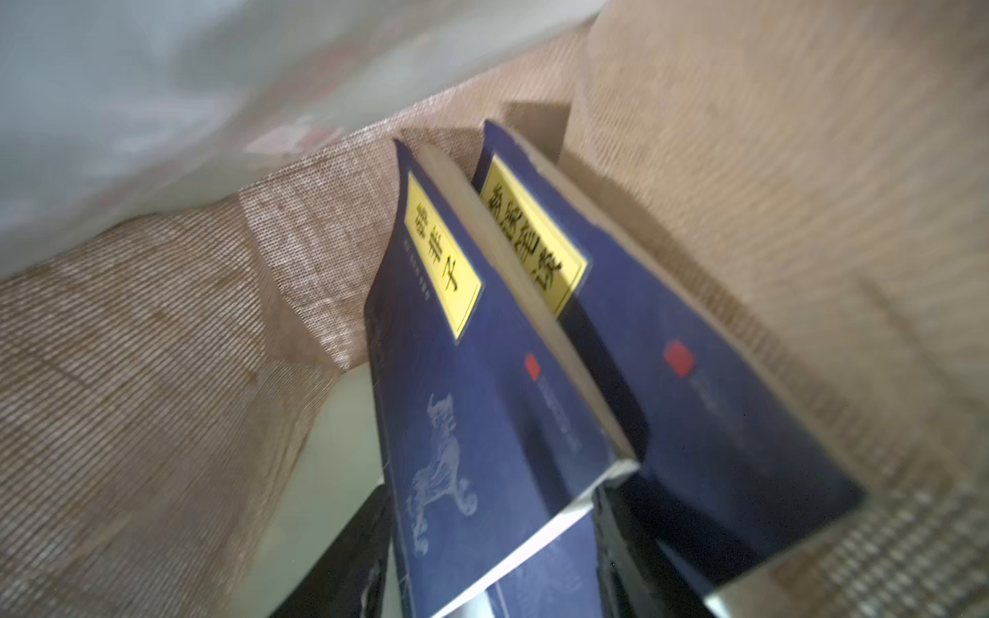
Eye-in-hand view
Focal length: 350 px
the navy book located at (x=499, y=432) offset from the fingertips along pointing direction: 2.5cm
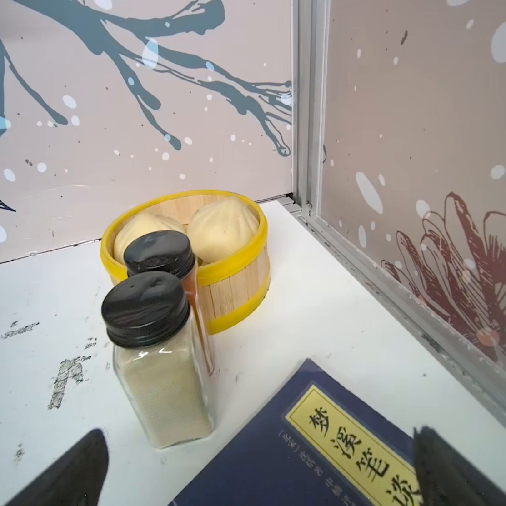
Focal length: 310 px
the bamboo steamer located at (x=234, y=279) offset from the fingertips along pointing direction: 17.0cm
